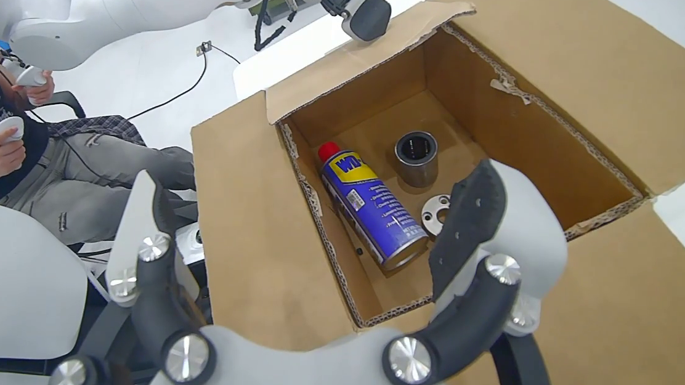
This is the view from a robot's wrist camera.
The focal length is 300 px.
The real-world length of the dark metal cylinder comes to approximately 3.0 inches.
The width across the dark metal cylinder works out to 1.9 inches.
